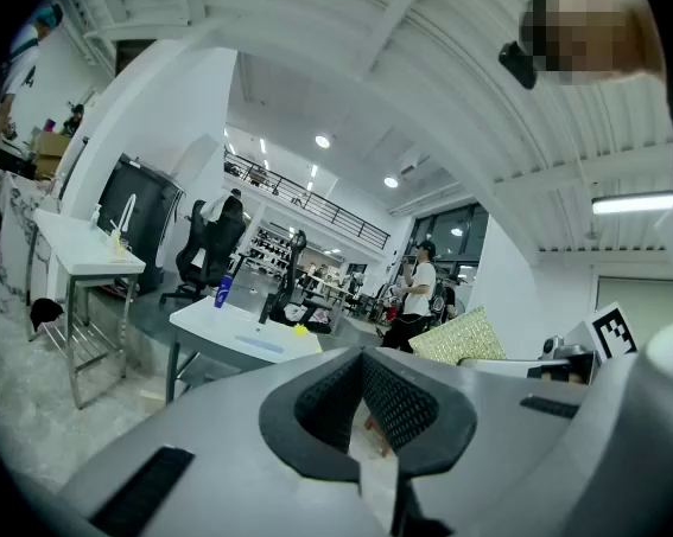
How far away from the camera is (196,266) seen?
137.1cm

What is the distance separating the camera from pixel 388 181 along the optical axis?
588.2 cm

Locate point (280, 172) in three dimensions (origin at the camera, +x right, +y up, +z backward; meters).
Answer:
(-2.229, 3.700, -6.360)

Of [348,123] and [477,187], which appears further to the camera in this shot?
[348,123]

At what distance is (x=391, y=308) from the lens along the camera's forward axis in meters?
5.397

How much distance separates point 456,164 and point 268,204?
6.142 metres

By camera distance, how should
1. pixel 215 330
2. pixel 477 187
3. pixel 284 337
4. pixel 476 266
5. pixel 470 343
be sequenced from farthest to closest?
pixel 476 266 → pixel 477 187 → pixel 284 337 → pixel 215 330 → pixel 470 343

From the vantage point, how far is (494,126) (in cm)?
96.0

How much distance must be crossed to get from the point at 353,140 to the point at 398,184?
2223 millimetres

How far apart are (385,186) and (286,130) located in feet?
13.616

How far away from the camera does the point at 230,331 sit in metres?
0.762

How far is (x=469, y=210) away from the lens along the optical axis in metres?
4.352

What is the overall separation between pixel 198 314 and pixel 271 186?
6664mm

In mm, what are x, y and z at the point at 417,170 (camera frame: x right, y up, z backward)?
(2482, 3116, -4810)

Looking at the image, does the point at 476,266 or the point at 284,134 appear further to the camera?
the point at 284,134

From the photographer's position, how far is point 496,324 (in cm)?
235.4

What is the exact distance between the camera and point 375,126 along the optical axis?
13.224ft

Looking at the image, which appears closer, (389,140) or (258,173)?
(389,140)

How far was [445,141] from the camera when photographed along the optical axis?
126.1cm

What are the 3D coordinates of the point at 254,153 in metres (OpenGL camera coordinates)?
(-3.212, 4.323, -5.871)

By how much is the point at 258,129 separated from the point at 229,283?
7208 millimetres

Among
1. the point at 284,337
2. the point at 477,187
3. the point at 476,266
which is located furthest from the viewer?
the point at 476,266

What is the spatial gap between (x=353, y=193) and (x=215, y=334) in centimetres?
711.8
